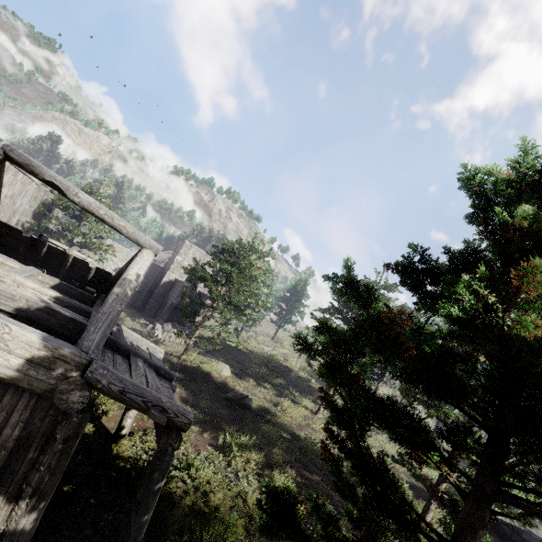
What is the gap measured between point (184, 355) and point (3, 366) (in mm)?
13325

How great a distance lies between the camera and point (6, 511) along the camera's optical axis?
4857 mm

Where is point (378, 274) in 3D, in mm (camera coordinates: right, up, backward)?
(8528, -287, -23509)

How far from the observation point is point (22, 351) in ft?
16.2

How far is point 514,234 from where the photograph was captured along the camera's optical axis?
324 cm

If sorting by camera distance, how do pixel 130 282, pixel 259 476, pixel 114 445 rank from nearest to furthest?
pixel 130 282, pixel 114 445, pixel 259 476

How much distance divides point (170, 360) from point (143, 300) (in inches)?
754

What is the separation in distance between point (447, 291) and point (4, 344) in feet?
21.6

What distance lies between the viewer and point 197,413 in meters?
13.9

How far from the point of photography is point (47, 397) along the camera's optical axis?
5046mm

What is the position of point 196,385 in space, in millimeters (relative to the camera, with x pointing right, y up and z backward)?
(-4312, -6599, -16788)

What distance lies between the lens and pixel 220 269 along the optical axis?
17.5 metres

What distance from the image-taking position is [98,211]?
9225mm

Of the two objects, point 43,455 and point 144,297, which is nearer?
point 43,455

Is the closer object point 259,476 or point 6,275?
point 6,275

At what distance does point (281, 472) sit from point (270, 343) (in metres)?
29.0

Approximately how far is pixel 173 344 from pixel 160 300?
1251cm

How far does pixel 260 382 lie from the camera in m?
22.8

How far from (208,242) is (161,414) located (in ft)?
223

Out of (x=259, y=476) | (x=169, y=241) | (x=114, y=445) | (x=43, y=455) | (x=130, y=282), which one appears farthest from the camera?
(x=169, y=241)

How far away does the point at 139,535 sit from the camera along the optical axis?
19.0 ft

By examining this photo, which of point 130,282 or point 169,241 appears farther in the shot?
point 169,241

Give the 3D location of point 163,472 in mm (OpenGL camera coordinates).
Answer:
(-2228, -4201, -6041)
